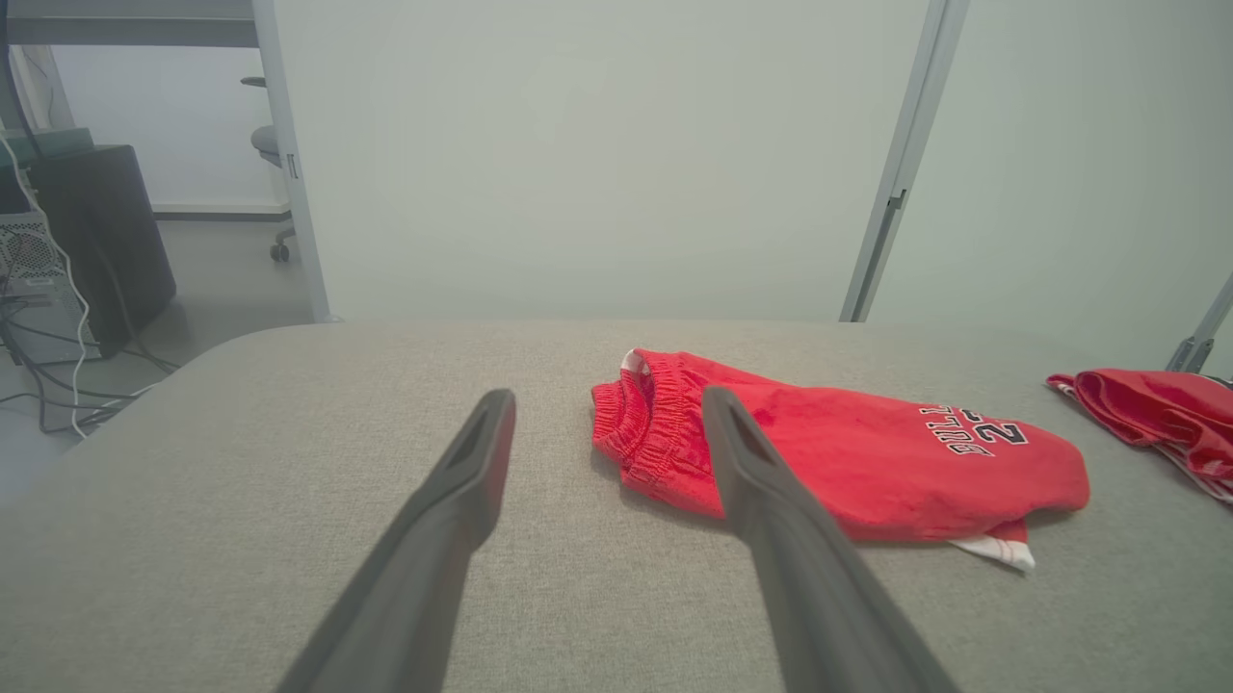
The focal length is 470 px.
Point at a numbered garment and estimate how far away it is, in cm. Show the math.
Pixel: (927, 473)
Edge pixels: (595, 413), (1076, 510)
Apparent span = √((1076 - 595)² + (510 - 413)²) = 491 px
True span ≈ 31.5 cm
Depth = focal length × true span / apparent span = 470 × 31.5 / 491 = 30.2 cm
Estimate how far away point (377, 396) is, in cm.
36.0
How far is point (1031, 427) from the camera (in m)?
0.32
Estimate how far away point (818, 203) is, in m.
0.83
